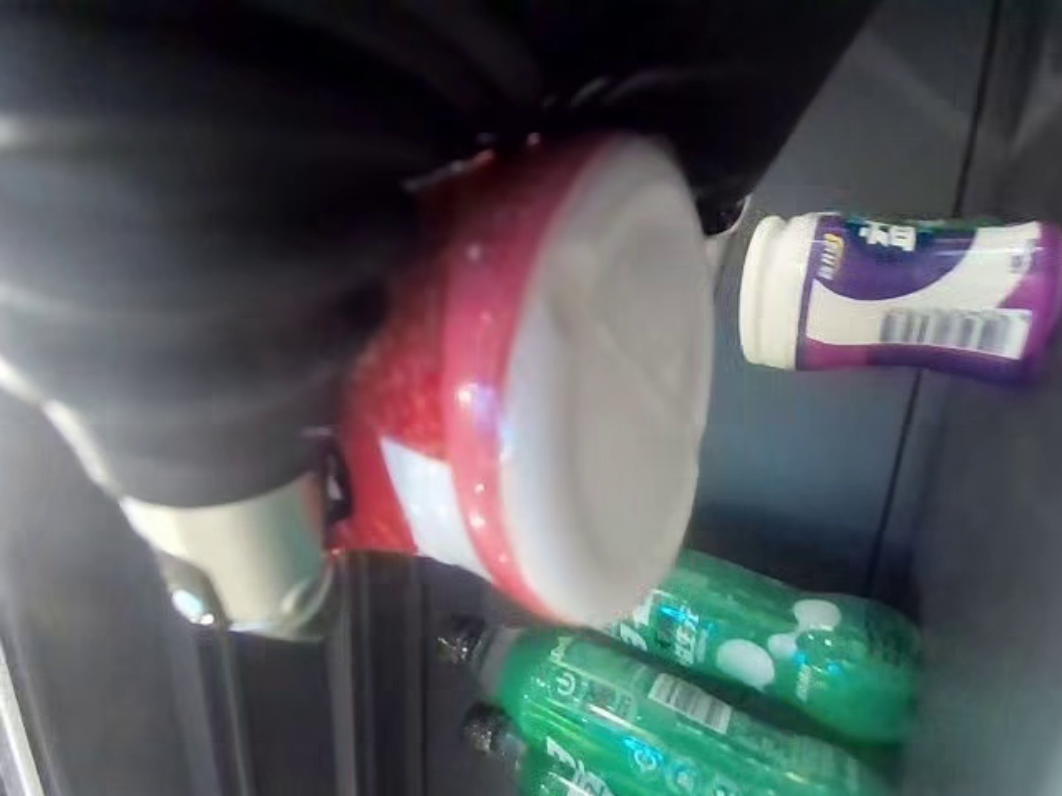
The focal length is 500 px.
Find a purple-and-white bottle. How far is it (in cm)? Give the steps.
Position in the image: (905, 305)
Edge pixels: (897, 366), (903, 220)
Size in the image = sqrt((903 - 897)^2 + (366 - 220)^2) = 146 px
Physical size ≈ 4.9 cm
Depth = focal length * physical size / size in the image = 500 * 4.9 / 146 = 16.8 cm
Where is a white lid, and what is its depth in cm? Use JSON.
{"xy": [565, 382], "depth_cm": 6.5}
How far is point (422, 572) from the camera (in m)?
0.467
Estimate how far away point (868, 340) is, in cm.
17.7
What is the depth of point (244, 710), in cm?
37.9
